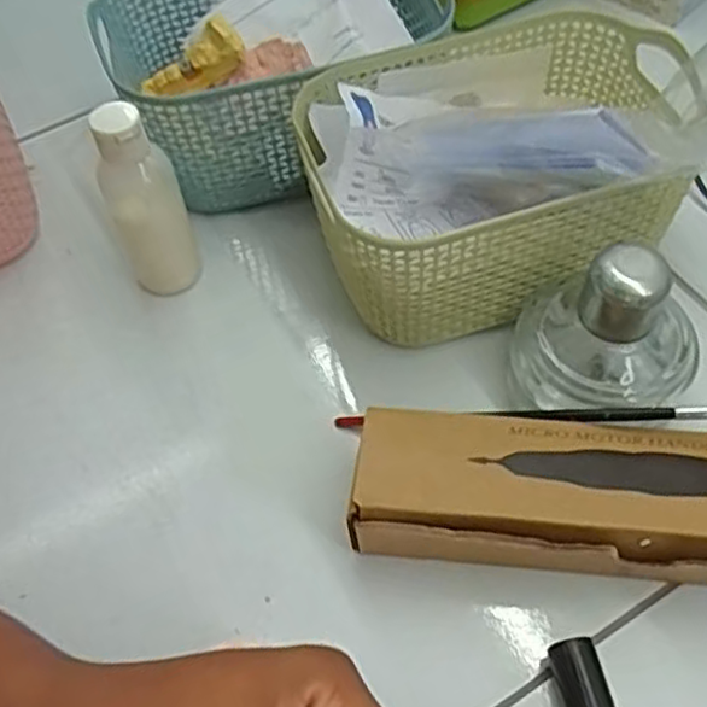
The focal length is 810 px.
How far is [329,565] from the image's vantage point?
1.084 feet

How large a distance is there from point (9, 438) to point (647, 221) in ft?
0.99

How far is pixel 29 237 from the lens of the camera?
16.99 inches

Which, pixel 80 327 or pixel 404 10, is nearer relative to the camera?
pixel 80 327

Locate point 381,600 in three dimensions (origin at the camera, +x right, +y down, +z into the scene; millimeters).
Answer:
(11, 99, 323)

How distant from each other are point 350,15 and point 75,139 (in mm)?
179

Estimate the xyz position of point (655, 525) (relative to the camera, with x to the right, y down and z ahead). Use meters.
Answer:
(0.109, 0.062, 0.287)

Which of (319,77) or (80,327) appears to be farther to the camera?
(80,327)

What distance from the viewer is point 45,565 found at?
1.115ft

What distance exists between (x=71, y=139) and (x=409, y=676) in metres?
0.36

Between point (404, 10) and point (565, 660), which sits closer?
point (565, 660)

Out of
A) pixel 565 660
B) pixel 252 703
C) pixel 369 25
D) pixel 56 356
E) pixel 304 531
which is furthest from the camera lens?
pixel 369 25

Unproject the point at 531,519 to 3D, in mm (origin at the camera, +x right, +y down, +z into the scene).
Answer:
(65, 60, 291)

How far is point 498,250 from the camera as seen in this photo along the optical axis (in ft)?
1.07

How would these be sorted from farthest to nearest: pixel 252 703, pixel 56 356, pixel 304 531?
pixel 56 356, pixel 304 531, pixel 252 703

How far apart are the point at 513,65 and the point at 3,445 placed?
11.88 inches

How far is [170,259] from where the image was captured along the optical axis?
15.33 inches

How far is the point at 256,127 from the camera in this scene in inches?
15.41

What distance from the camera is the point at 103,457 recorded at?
36.9 centimetres

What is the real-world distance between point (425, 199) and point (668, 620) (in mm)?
217

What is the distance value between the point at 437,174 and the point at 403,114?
0.03m

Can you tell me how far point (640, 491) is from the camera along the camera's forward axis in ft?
0.97

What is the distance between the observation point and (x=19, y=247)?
0.43m
